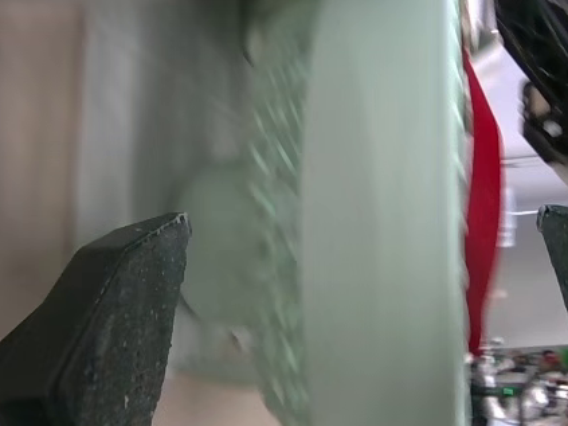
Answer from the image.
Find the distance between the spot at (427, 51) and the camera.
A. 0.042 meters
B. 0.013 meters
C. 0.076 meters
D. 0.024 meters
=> C
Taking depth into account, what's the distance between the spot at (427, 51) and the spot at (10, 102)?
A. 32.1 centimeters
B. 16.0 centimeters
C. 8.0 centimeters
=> C
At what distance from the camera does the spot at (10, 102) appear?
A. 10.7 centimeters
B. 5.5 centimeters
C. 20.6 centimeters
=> A
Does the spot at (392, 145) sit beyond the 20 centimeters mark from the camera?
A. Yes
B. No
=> B
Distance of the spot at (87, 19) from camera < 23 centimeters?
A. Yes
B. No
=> A
